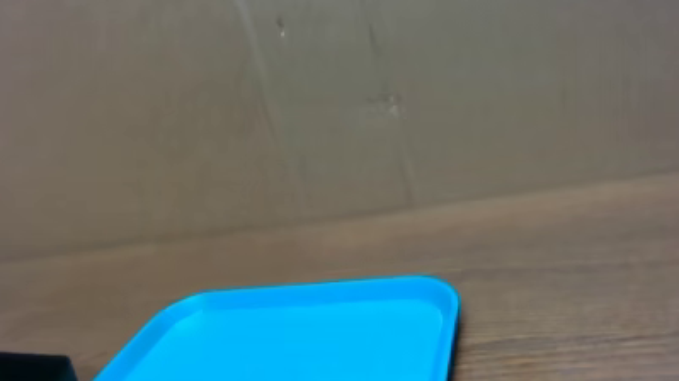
Question: Would you say the surface at [373, 305] sits under 940 millimeters away from the camera?
A) No
B) Yes
Answer: B

Question: Report the depth value at the surface at [615, 257].
A) 112 millimeters
B) 224 millimeters
C) 445 millimeters
Answer: C

Question: For the surface at [524, 189] and the surface at [623, 267], whose distance to the camera is larger?
A) the surface at [524, 189]
B) the surface at [623, 267]
Answer: A

Question: Camera distance of the surface at [290, 249]?
A) 639 millimeters
B) 1262 millimeters
Answer: A

Question: How far away does the surface at [621, 160] sit from the point where this was shot?
A) 993 millimeters
B) 572 millimeters
Answer: B

